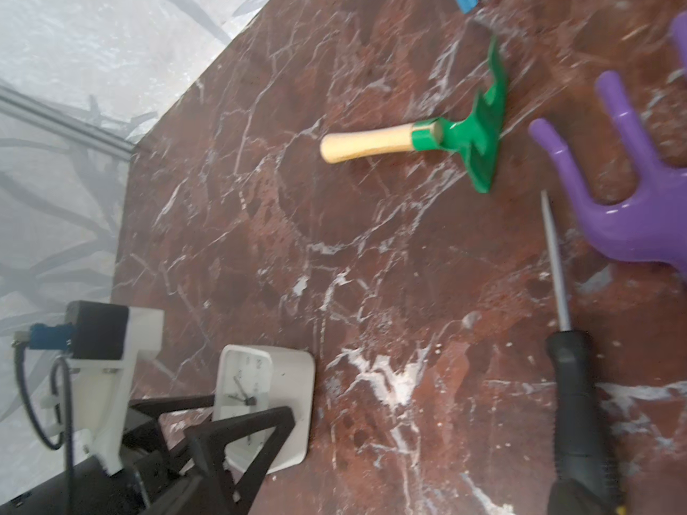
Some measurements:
1. how far and which way, in camera directions (left/right, up/down, forward/back), is the alarm seen at (291, 374) from the wooden handle seen at (372, 144)?
left 2.5 inches, down 6.5 inches, forward 0.4 inches
2. Taking the alarm seen at (291, 374) as the fixed target, in which direction, right or left, must the black-and-yellow screwdriver seen at (573, 399) travel within the frame?
left
3. If the gripper moves 2 inches straight forward, do its fingertips undershoot the position level with the black-and-yellow screwdriver seen at (573, 399)? True or false?
true
4. If the robot picked up the black-and-yellow screwdriver seen at (573, 399), which way would it have to carry it in the image to reach the wooden handle seen at (372, 144), down or up?
up
